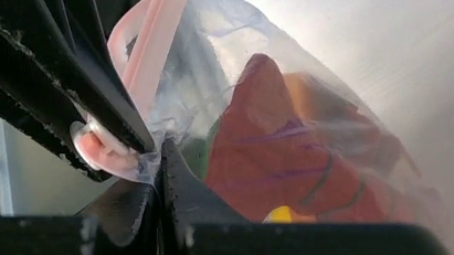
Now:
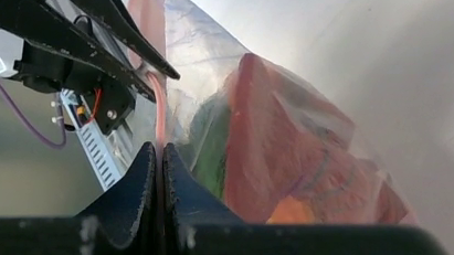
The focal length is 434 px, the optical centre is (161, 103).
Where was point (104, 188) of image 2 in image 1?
hidden
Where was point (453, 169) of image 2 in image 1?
out of view
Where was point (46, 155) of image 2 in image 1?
hidden
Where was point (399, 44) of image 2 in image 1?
out of view
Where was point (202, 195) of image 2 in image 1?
on the gripper
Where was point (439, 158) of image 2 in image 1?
out of view
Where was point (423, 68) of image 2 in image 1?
out of view
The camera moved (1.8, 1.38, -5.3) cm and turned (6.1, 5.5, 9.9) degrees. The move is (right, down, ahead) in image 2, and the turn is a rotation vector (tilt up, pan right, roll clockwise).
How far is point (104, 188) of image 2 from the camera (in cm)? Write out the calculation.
Same point in image 1: hidden, so can't triangulate
Depth ≈ 60.8 cm
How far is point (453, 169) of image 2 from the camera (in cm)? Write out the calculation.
Same point in image 1: out of view, so can't triangulate
Depth ≈ 34.5 cm
